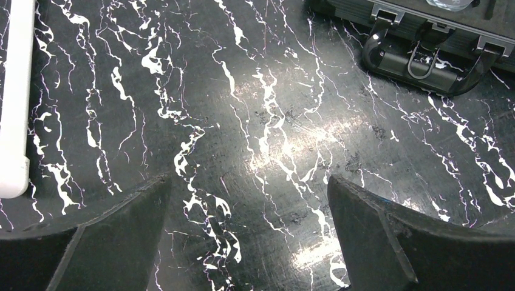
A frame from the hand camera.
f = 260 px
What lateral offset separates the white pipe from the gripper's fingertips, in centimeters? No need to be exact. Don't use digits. thirty-one centimetres left
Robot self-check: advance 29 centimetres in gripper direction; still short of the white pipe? no
